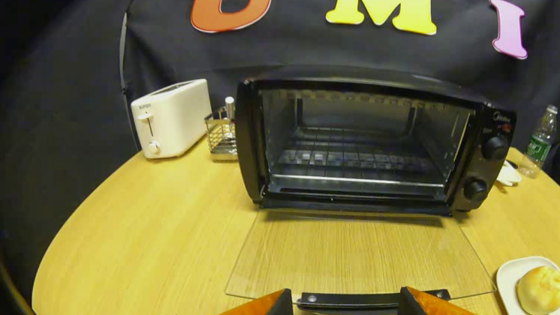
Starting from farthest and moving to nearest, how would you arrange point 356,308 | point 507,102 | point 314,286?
point 507,102 > point 314,286 > point 356,308

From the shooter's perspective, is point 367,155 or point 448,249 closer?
point 448,249

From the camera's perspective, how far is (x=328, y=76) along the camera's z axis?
0.794 ft

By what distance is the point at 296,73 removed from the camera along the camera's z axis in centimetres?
26.4

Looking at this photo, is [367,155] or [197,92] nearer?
[367,155]

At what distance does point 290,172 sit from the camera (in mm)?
325

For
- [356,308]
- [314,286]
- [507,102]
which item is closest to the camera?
[356,308]

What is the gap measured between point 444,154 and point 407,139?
0.135m

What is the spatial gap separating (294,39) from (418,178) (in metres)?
0.577

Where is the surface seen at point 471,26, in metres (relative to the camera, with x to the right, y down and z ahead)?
(0.532, -0.524, 0.475)

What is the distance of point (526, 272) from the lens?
137mm

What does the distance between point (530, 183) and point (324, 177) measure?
0.491 m

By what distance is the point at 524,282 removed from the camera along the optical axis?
0.118m

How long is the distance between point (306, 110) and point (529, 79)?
0.822 metres

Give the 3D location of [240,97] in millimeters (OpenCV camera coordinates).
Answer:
(-46, -73, 253)

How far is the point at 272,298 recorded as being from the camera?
12.1 centimetres

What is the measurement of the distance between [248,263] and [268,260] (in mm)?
24

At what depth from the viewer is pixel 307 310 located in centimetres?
17.1

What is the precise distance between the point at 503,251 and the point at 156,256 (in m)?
0.460

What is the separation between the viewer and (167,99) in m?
0.444

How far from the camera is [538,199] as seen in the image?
262 millimetres

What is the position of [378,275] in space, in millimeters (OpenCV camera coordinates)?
(97, 140, 205)
